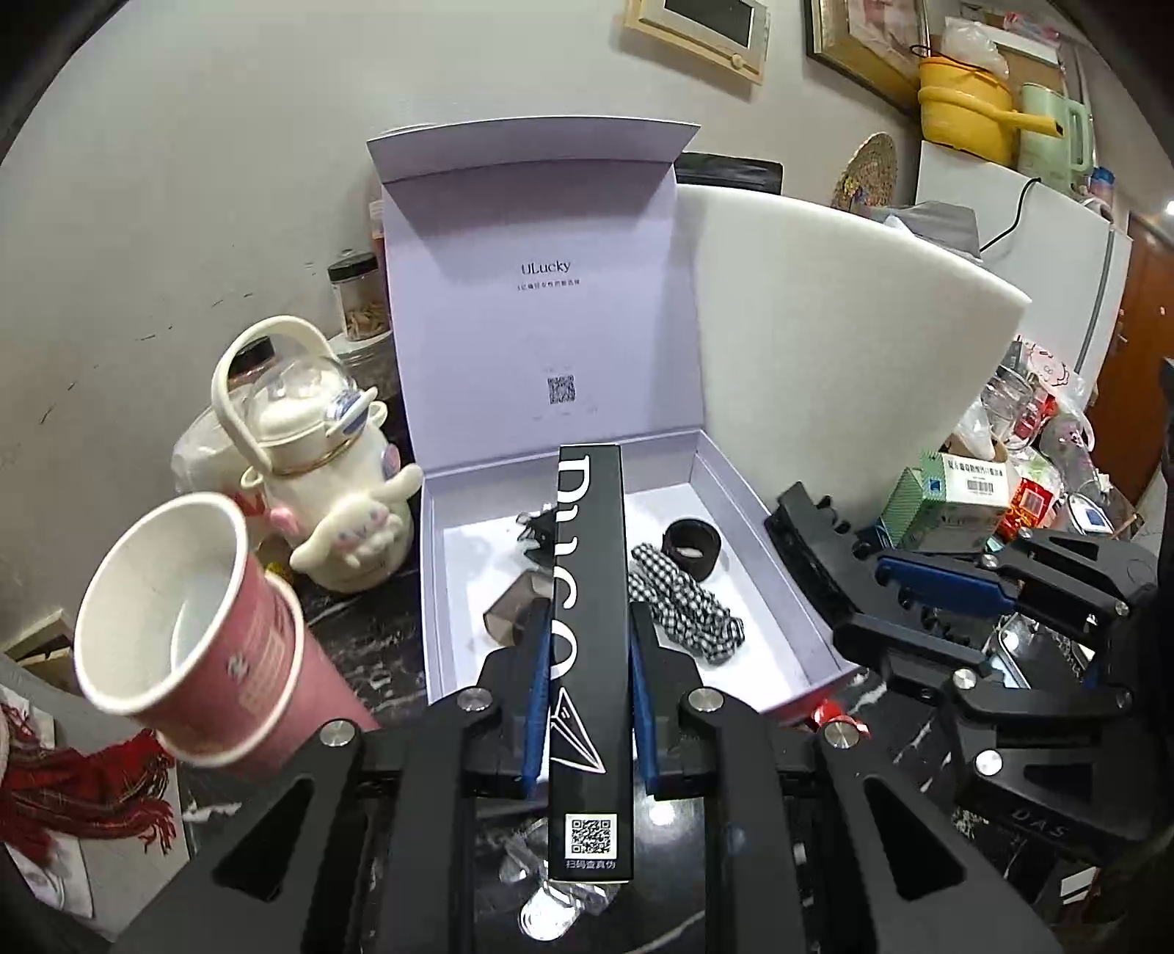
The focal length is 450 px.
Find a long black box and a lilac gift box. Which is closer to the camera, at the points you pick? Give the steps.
Long black box: at (588, 664), depth ≈ 9.8 cm
Lilac gift box: at (540, 279), depth ≈ 29.0 cm
Depths: 9.8 < 29.0
Closer: long black box
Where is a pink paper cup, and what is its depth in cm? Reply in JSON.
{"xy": [315, 697], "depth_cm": 13.5}
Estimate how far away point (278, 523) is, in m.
0.230
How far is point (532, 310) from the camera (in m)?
0.295
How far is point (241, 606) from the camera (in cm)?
9.8
